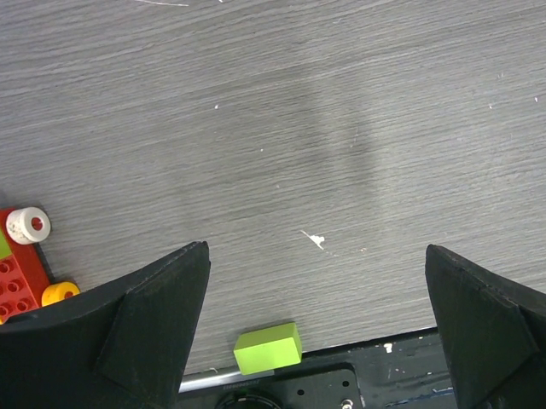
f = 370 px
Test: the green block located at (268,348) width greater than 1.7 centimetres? Yep.
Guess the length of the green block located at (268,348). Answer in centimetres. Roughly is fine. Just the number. 5
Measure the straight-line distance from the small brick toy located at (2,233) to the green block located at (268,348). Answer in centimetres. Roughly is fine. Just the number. 21
